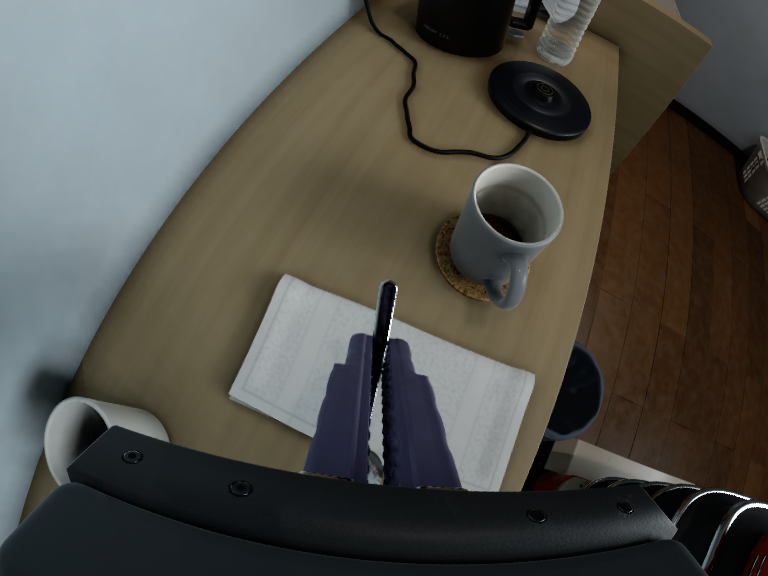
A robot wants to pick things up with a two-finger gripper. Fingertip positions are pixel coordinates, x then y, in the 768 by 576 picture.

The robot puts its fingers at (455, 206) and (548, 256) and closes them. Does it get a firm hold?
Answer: Yes

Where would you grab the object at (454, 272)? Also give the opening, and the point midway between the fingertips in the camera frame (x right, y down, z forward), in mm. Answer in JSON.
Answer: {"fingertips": [[454, 202], [543, 262]], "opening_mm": 90, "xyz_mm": [96, -47, 311]}

